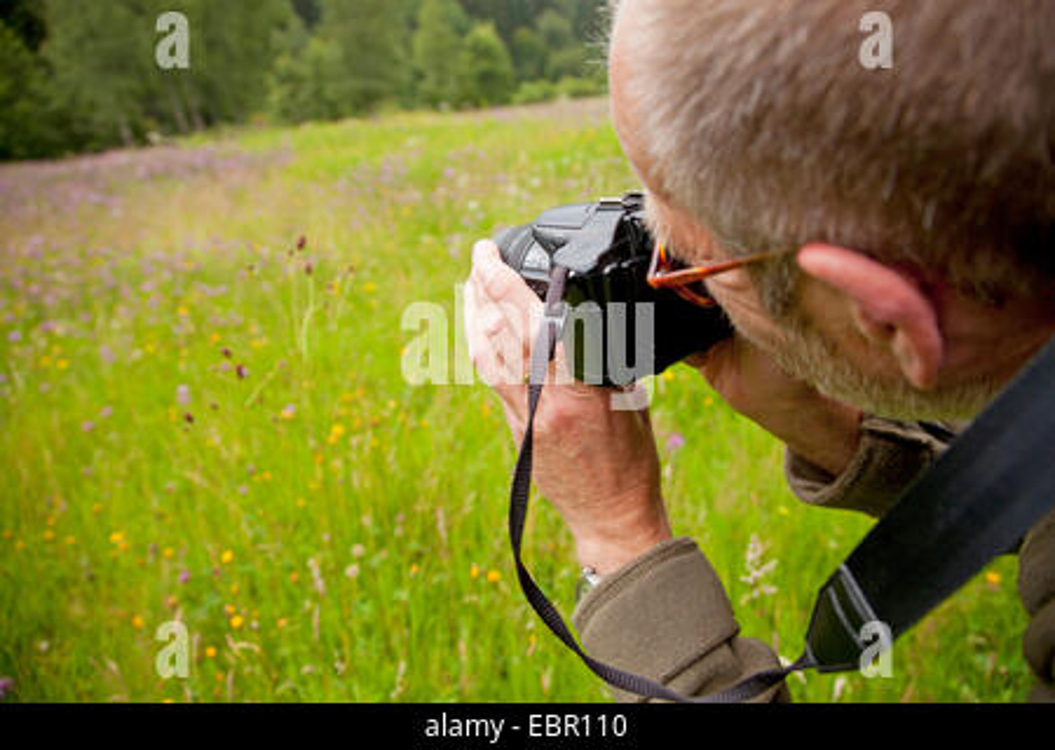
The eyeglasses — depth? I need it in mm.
About 438 millimetres
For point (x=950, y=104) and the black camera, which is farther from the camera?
The black camera
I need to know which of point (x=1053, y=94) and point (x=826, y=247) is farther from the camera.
Point (x=826, y=247)
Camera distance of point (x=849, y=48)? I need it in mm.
About 334 millimetres
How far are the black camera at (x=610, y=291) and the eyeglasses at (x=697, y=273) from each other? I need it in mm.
About 78 millimetres
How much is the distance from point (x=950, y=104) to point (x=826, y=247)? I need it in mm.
About 72 millimetres
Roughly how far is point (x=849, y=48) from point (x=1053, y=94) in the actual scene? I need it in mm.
About 76 millimetres
